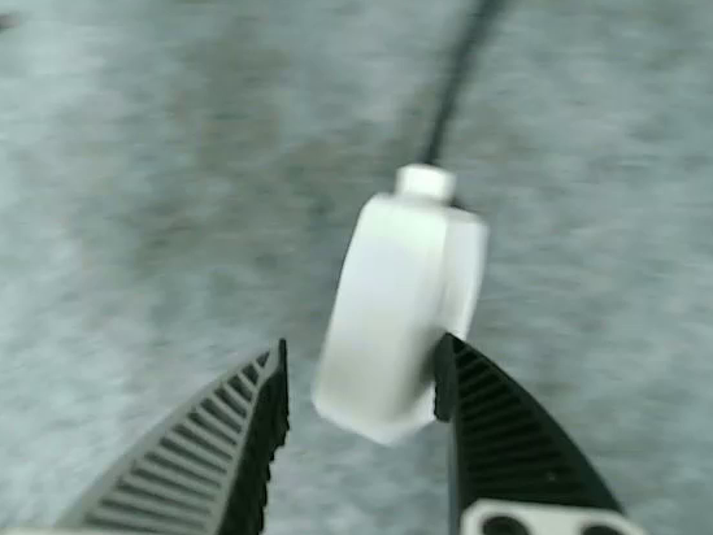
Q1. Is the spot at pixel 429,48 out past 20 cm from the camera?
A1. No

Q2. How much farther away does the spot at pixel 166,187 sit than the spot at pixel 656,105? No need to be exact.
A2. About 3 cm

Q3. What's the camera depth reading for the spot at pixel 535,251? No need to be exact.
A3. About 14 cm

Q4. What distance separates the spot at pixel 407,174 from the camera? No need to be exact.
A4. About 14 cm

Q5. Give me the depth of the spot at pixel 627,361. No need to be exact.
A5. About 14 cm

